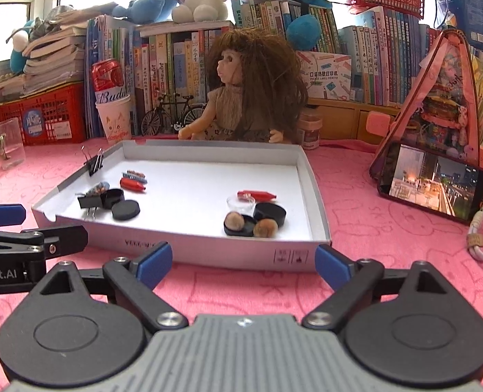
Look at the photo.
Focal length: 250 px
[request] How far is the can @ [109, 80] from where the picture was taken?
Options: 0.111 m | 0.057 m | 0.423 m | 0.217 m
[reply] 0.423 m
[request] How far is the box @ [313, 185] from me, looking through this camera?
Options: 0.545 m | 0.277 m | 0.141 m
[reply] 0.277 m
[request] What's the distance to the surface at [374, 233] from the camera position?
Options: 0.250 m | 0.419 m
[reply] 0.250 m
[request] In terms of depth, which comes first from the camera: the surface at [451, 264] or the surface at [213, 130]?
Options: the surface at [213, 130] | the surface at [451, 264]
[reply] the surface at [451, 264]
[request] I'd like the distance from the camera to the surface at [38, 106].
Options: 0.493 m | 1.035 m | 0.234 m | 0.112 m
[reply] 0.493 m
